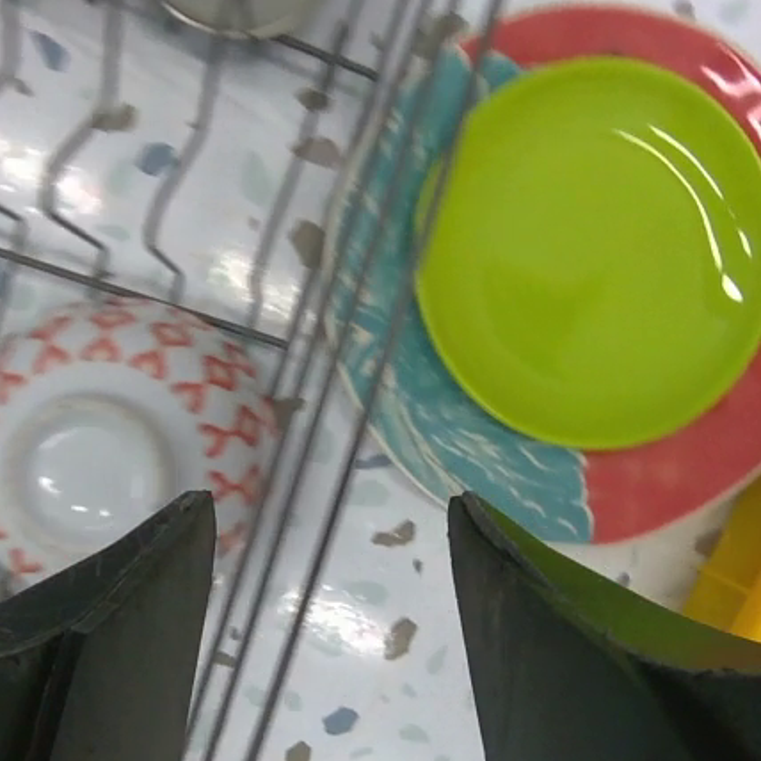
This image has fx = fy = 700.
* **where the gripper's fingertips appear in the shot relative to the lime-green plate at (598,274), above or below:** Below
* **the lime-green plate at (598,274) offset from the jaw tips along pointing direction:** 15.1 cm
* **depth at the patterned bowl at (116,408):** 21.4 cm
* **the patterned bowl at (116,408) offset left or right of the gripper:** 6.5 cm left
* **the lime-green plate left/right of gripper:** Right
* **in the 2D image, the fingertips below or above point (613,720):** Above
